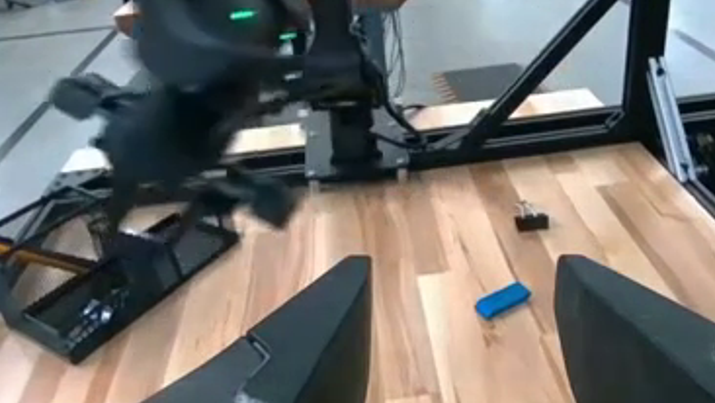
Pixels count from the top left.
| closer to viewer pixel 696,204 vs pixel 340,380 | Pixel 340,380. |
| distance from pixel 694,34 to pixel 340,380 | 3666 millimeters. |
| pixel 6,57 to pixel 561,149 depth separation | 3589 millimeters. |
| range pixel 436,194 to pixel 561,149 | 183 millimeters. |
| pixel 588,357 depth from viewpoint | 89 millimeters. |
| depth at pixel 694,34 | 3150 millimeters. |
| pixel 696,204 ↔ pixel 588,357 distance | 658 millimeters. |
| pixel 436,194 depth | 738 millimeters. |
